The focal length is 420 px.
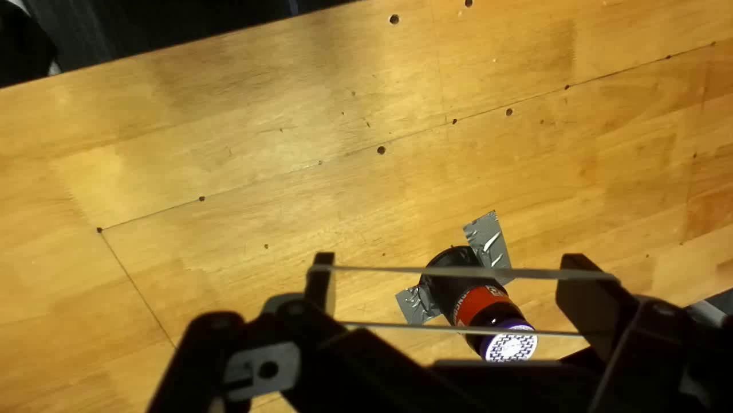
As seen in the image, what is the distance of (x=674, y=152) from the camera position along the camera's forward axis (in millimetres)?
585

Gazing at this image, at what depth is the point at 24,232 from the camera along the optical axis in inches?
16.42

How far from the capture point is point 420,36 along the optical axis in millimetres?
433

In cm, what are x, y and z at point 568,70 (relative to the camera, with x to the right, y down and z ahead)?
(23.4, -16.1, 49.1)

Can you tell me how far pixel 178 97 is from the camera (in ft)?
1.315

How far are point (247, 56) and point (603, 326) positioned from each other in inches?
14.80

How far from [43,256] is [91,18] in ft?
2.735

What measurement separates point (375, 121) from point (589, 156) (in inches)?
11.70

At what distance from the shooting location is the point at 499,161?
0.519 meters

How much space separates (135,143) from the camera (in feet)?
1.340

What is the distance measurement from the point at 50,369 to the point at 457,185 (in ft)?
1.723

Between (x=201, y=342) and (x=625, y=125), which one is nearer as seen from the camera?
(x=201, y=342)

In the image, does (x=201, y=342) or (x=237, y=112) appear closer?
(x=201, y=342)

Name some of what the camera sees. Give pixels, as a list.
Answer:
- band (377, 269)

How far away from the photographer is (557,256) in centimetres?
60.7

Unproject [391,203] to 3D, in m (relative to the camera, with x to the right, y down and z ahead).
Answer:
(0.029, -0.006, 0.507)

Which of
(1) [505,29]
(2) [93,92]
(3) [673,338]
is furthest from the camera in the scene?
(1) [505,29]

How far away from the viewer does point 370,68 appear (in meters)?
0.434
